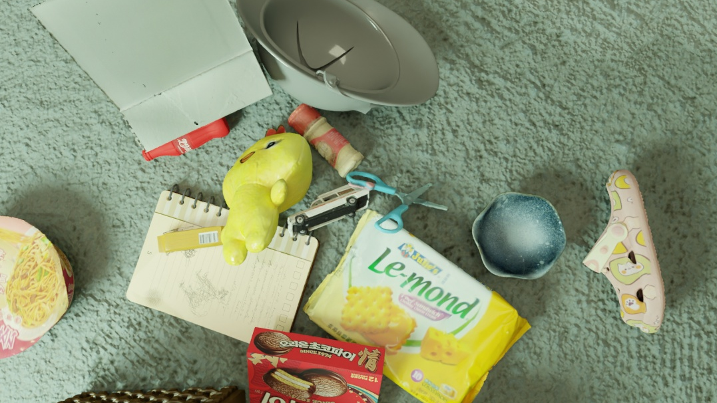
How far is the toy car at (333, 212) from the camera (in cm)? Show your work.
Edge pixels: (286, 225), (369, 192)
Real span ≈ 11.4 cm
Span in the image = √((369 - 286)² + (225 - 192)²) = 89 px
Focal length ≈ 610 px
Depth = focal length · real span / span in the image = 610 · 11.4 / 89 = 78.1 cm
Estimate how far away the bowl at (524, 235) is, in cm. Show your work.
Edge pixels: (471, 234), (565, 234)
Real span ≈ 11.7 cm
Span in the image = 565 - 471 = 94 px
Depth = focal length · real span / span in the image = 610 · 11.7 / 94 = 75.9 cm
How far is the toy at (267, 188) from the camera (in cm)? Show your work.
Edge pixels: (306, 140), (223, 255)
Real span ≈ 17.3 cm
Span in the image = √((306 - 223)² + (255 - 140)²) = 142 px
Depth = focal length · real span / span in the image = 610 · 17.3 / 142 = 74.3 cm
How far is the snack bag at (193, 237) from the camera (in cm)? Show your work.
Edge pixels: (158, 243), (220, 235)
Real span ≈ 8.2 cm
Span in the image = √((220 - 158)² + (243 - 235)²) = 63 px
Depth = focal length · real span / span in the image = 610 · 8.2 / 63 = 79.4 cm
